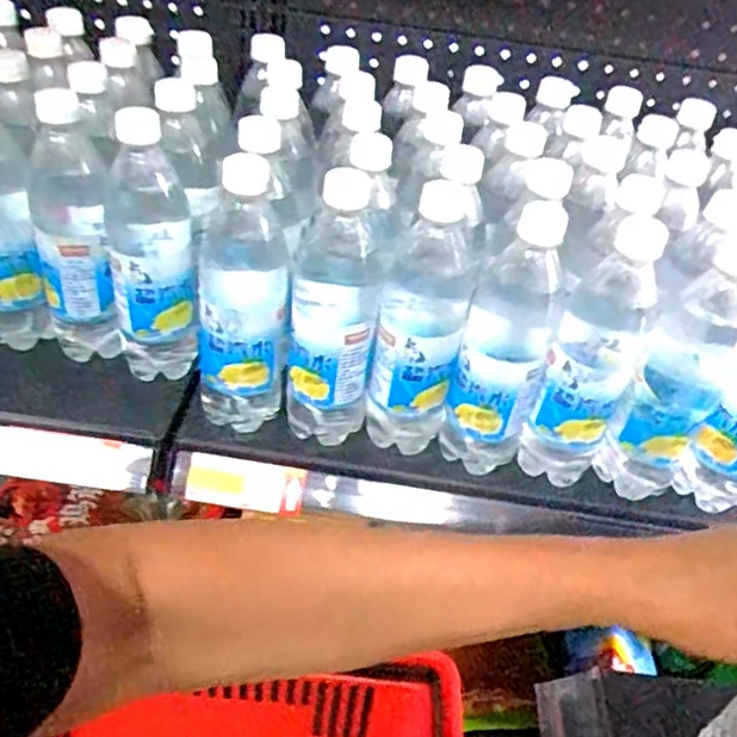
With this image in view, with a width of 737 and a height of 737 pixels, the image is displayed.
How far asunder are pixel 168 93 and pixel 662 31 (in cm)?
45.7

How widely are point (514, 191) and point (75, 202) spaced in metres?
0.36

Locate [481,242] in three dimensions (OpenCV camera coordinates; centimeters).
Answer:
(9.4, -10.5, 60.4)

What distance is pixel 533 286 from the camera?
0.50 meters

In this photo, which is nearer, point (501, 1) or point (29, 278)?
point (29, 278)

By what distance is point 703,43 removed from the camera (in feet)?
2.24

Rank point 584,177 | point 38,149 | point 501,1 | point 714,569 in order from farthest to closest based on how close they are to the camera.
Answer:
point 501,1 > point 584,177 > point 38,149 > point 714,569

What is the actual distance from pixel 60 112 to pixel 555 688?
21.90 inches

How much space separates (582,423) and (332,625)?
0.30 metres

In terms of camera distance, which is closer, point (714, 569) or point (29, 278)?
point (714, 569)

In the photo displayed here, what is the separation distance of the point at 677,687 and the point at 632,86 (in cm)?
54.2

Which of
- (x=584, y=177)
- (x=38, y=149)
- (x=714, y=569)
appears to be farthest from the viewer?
(x=584, y=177)

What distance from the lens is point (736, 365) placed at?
52.8 centimetres

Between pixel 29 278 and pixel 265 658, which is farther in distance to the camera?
pixel 29 278

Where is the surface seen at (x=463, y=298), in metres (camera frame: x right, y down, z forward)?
(0.071, -0.053, 0.547)

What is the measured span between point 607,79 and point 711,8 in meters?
0.10

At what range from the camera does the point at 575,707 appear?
50.5 cm

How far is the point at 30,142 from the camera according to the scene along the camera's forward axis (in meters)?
0.54

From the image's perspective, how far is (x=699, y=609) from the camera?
0.32 metres

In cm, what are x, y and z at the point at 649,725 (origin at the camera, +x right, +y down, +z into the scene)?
(18.7, 23.7, 48.3)

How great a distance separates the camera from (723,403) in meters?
0.54

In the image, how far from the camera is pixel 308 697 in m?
0.67

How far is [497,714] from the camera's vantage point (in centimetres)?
76.6
